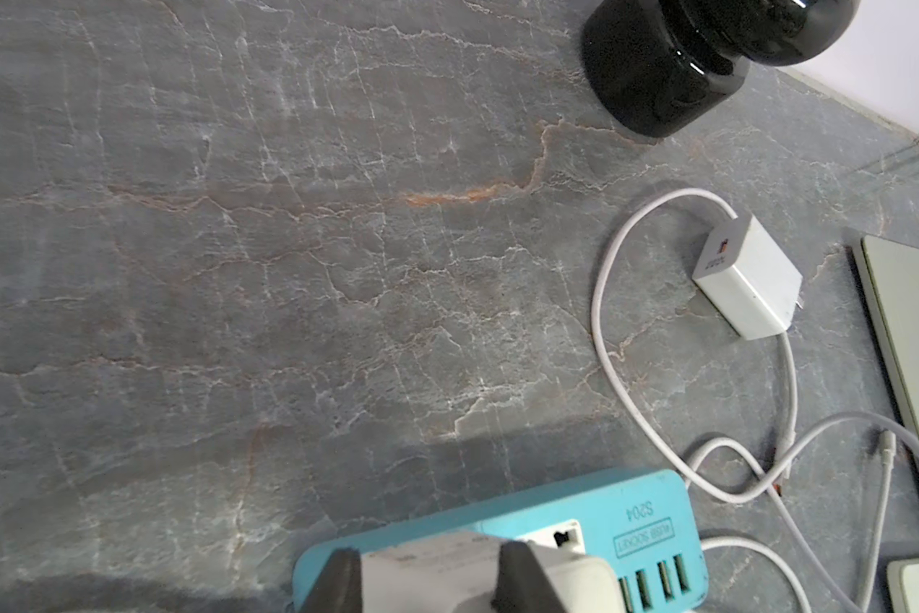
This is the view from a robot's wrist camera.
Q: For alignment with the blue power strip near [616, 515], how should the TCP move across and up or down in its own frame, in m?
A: To center the blue power strip near [616, 515] on the tool axis, the gripper moves 0.078 meters to the right and 0.069 meters down.
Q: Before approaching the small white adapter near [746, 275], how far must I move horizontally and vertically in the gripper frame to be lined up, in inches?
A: You'd move 7.3 inches to the right and 1.0 inches down.
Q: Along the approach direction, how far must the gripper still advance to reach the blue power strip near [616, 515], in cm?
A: About 7.1 centimeters.
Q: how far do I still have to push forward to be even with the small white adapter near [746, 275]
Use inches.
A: The small white adapter near [746, 275]: 7.4 inches.
